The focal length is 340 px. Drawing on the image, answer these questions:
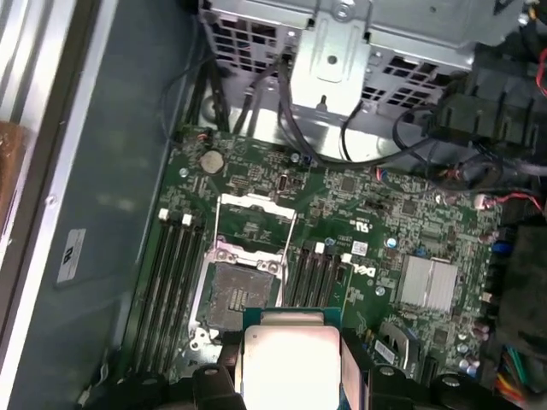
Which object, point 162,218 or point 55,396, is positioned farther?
point 162,218

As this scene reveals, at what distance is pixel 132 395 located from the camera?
9.6 cm

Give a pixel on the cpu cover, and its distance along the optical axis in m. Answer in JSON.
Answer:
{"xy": [257, 202], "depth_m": 0.303}

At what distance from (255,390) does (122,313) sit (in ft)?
0.621

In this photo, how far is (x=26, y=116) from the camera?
0.327 m

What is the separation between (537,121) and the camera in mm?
235

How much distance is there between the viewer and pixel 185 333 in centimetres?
29.6

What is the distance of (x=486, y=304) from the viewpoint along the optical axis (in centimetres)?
29.5

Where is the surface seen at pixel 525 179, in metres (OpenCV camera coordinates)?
(0.222, -0.025, 0.294)

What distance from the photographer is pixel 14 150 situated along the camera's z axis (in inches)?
12.40

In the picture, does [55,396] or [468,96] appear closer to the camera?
[55,396]

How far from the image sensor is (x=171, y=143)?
305 millimetres

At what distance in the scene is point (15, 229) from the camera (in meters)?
0.151

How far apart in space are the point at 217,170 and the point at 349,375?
212mm

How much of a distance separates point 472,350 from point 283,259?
0.187 meters

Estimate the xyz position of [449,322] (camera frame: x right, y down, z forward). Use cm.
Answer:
(15.8, 10.1, 29.8)

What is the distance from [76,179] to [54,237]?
2.9cm

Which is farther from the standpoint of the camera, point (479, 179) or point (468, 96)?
point (479, 179)
